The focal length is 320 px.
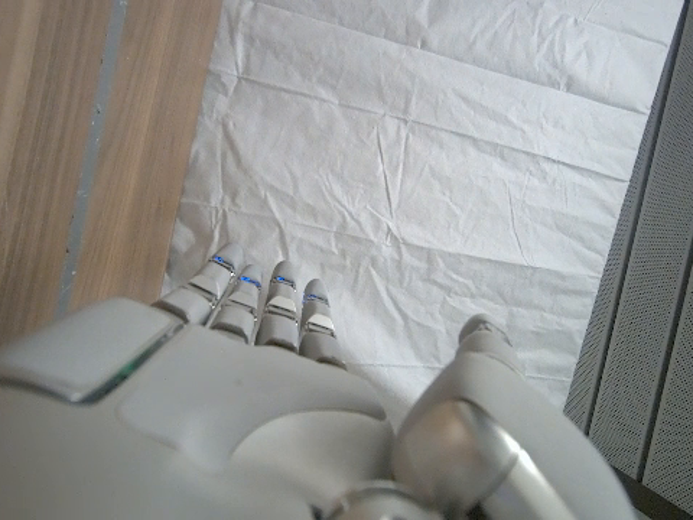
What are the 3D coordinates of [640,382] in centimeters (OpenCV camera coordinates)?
(106.8, 41.4, 121.8)

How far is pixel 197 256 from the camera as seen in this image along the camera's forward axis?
0.51 m

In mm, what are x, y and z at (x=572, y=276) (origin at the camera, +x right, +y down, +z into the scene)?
(456, 32, 674)

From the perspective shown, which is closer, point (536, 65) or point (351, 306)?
point (351, 306)

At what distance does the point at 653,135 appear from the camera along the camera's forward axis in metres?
1.34

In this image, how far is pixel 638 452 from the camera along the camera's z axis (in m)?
1.17

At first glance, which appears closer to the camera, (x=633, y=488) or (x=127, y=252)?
(x=127, y=252)

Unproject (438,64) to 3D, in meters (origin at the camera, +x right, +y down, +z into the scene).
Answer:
(0.159, -0.317, 0.579)

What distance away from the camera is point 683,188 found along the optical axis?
47.99 inches

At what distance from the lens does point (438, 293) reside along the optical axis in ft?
1.99

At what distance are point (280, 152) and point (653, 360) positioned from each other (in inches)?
57.54

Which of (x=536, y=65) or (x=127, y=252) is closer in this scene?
(x=127, y=252)

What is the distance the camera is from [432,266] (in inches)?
23.50

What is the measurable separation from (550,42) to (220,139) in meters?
0.62

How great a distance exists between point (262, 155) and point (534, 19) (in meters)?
0.54

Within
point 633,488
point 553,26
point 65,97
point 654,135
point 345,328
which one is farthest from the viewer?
point 654,135

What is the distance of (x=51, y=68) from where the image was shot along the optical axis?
19.1 centimetres

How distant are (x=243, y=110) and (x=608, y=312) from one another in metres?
1.56

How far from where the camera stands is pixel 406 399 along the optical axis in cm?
58.6

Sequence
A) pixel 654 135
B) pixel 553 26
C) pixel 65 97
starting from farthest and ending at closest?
pixel 654 135 > pixel 553 26 > pixel 65 97

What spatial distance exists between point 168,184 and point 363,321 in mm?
366

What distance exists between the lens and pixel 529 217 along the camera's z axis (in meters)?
0.64
